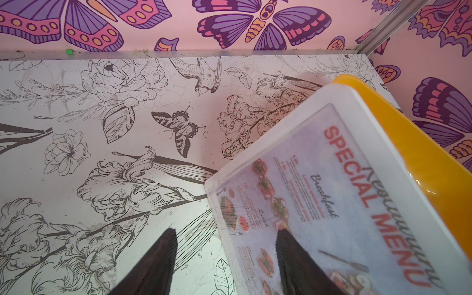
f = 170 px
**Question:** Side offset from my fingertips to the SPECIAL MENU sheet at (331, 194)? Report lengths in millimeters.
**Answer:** right: 66 millimeters

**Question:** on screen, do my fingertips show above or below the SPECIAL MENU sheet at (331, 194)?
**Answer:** below

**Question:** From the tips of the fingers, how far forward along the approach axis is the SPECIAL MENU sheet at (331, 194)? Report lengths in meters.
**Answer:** 0.018 meters

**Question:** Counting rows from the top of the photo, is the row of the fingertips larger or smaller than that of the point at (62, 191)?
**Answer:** larger

